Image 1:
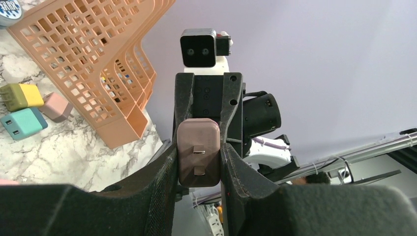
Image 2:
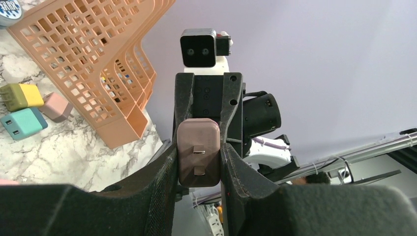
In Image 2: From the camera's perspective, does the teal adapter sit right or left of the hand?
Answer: left
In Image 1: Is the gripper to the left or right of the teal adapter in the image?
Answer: right
